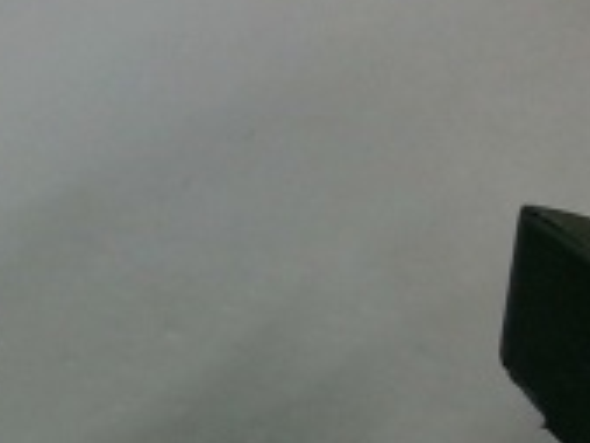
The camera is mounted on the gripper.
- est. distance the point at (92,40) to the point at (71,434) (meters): 0.096
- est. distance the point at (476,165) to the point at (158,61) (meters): 0.076
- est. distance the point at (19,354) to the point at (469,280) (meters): 0.088
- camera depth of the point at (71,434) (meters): 0.135
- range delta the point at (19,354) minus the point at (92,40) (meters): -0.039
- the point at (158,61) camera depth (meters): 0.177
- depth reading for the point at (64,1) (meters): 0.187
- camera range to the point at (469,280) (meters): 0.150
